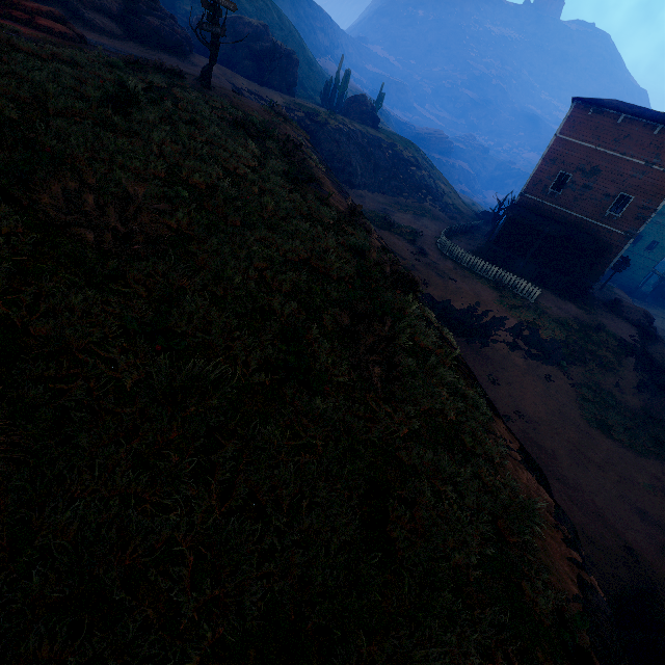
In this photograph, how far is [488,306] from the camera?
19.7 metres

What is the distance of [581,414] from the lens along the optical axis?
16.2 metres

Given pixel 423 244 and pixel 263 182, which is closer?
pixel 263 182

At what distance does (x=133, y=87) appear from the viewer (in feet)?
22.4

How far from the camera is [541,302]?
22.5 metres

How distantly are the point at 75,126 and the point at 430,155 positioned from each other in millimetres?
87437

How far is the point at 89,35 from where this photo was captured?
17.2 m

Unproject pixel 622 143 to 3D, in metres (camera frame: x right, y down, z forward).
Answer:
(18.82, -12.22, 21.55)

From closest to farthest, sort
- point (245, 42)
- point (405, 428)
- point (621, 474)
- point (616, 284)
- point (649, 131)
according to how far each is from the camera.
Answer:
point (405, 428) < point (621, 474) < point (649, 131) < point (245, 42) < point (616, 284)

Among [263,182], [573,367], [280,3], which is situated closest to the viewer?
[263,182]

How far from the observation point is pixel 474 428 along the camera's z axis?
5.23m

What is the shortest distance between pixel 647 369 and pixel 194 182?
28.5 m

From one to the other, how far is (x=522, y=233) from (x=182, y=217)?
1100 inches

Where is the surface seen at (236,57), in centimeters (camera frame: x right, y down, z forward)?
(-1032, -2950, 3569)

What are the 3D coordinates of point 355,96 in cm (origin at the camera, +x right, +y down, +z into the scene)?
(299, -3019, 4247)

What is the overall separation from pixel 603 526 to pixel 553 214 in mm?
21749

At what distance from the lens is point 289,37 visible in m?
55.9

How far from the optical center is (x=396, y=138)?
141ft

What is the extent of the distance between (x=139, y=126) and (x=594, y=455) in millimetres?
18706

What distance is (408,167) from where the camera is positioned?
4003cm

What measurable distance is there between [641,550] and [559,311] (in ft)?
50.6

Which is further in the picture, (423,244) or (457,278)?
(423,244)

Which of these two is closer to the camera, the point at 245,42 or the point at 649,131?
the point at 649,131
